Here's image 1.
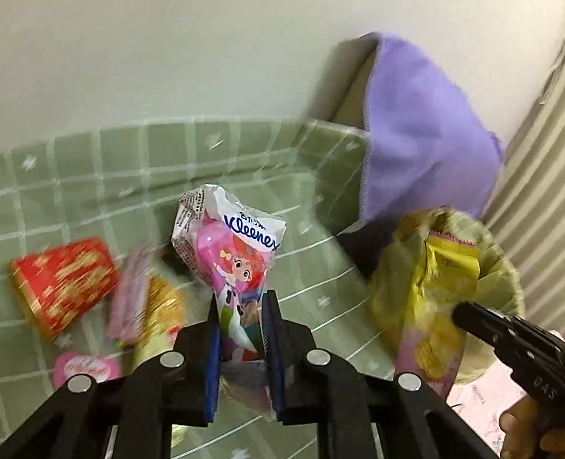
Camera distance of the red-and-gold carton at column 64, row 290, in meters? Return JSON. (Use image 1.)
{"estimate_m": 0.170}

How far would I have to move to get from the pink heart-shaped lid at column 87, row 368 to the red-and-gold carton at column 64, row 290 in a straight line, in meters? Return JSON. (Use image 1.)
{"estimate_m": 0.063}

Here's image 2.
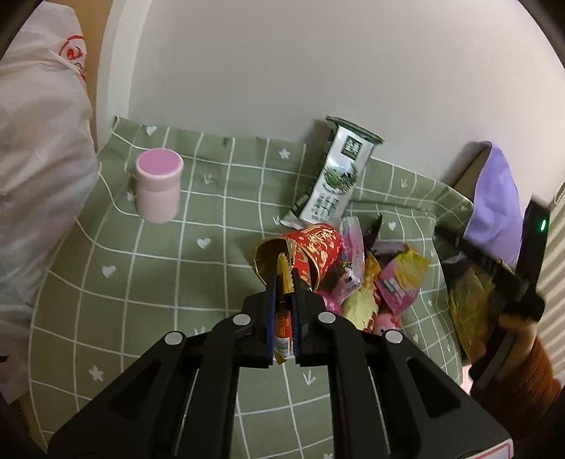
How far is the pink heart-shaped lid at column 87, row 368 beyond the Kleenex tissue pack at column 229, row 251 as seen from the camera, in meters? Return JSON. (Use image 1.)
{"estimate_m": 0.055}

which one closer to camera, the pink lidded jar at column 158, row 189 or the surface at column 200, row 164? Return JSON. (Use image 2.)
{"estimate": "pink lidded jar at column 158, row 189"}

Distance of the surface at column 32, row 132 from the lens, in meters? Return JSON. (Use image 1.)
{"estimate_m": 0.196}

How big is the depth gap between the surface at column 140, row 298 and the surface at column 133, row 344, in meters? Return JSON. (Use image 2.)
{"estimate_m": 0.028}

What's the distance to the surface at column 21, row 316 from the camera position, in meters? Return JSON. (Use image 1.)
{"estimate_m": 0.175}

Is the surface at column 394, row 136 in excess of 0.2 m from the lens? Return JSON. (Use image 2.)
{"estimate": true}

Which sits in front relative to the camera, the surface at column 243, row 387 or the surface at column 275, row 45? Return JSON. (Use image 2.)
{"estimate": "surface at column 243, row 387"}

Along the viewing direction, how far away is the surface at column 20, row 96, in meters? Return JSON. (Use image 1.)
{"estimate_m": 0.167}

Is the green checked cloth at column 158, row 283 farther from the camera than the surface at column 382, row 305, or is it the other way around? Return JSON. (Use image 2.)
{"estimate": "surface at column 382, row 305"}

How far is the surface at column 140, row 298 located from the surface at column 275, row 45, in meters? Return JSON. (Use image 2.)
{"estimate_m": 0.291}

